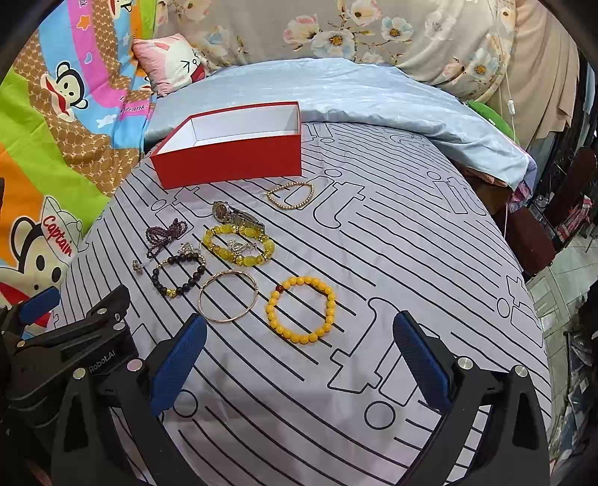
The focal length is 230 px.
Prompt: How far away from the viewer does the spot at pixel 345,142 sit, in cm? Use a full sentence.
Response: The photo places the spot at pixel 345,142 at a depth of 39.1 centimeters.

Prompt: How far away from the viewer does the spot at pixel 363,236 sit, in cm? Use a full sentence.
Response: From the lens, the spot at pixel 363,236 is about 25.3 centimeters away.

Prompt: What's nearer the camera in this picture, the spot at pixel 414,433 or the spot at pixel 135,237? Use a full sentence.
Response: In the comparison between the spot at pixel 414,433 and the spot at pixel 135,237, the closer to the camera is the spot at pixel 414,433.

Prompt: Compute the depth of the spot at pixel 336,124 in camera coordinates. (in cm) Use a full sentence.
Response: From the lens, the spot at pixel 336,124 is about 44.9 centimeters away.

